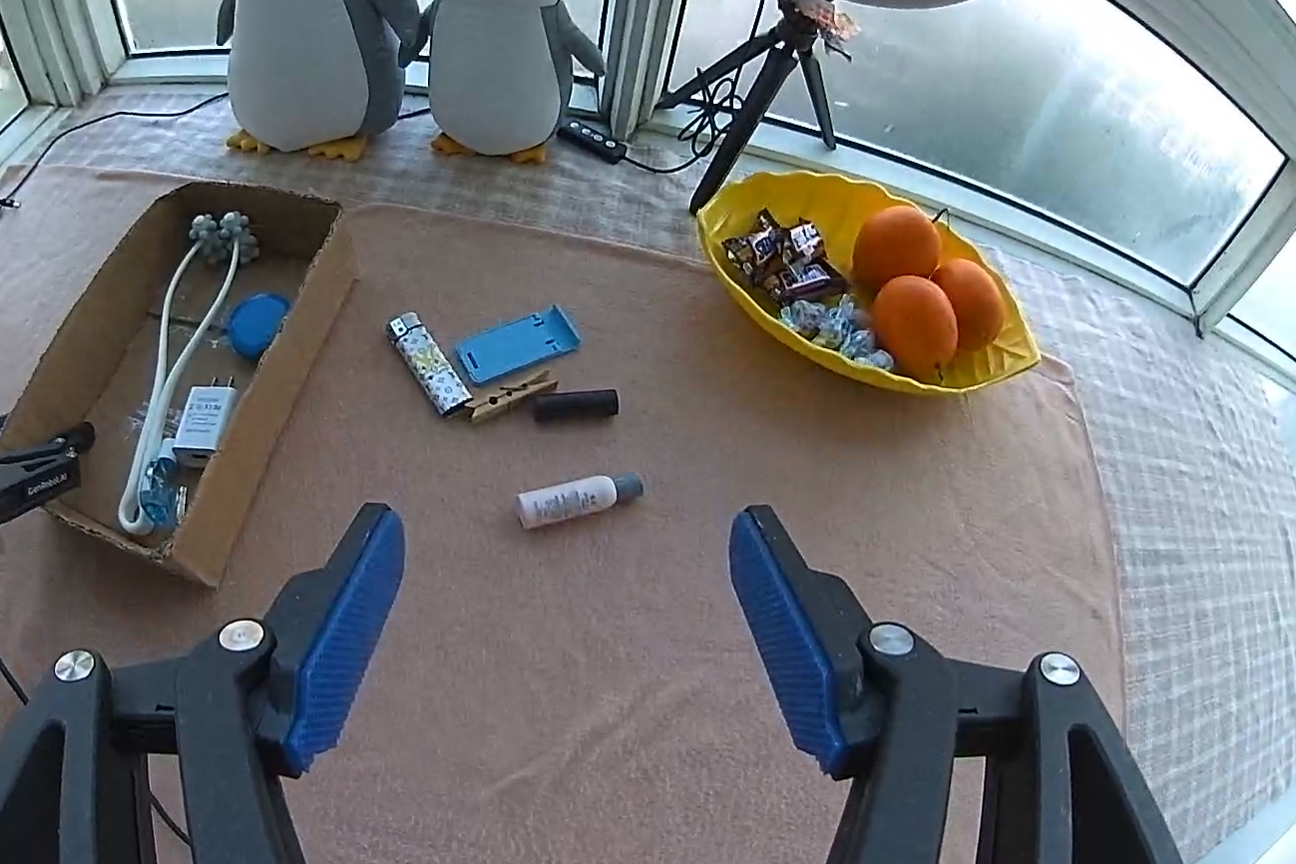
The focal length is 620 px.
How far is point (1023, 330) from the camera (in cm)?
40.8
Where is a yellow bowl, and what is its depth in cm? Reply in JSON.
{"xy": [836, 204], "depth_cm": 48.7}
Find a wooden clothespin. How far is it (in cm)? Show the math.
Position in the image: (498, 398)
Endpoints: (467, 413), (550, 375)
Size in the image = √((550 − 467)² + (413 − 375)²) = 91 px
Physical size ≈ 5.9 cm
Depth = focal length × physical size ÷ size in the image = 620 × 5.9 ÷ 91 = 40.2 cm
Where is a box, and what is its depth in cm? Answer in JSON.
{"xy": [99, 361], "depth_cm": 34.8}
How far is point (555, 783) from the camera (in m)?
0.26
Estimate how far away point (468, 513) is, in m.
0.34
